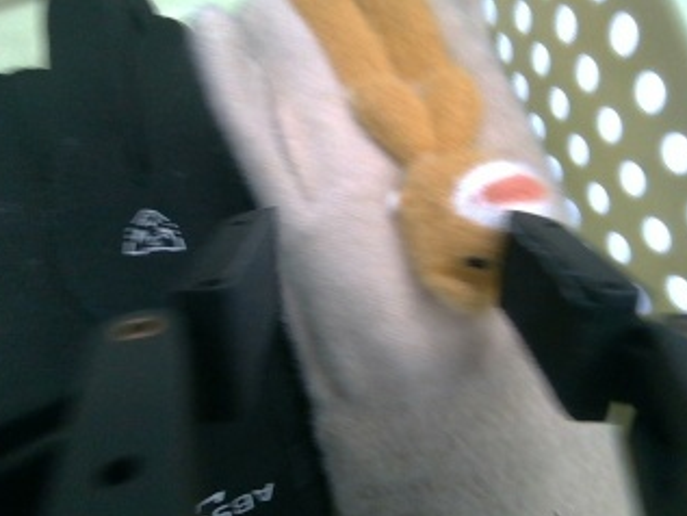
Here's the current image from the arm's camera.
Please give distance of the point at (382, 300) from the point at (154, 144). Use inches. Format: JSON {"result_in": 3.2}
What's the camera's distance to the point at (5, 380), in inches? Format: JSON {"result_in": 5.0}
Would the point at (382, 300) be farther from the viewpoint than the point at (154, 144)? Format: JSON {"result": false}
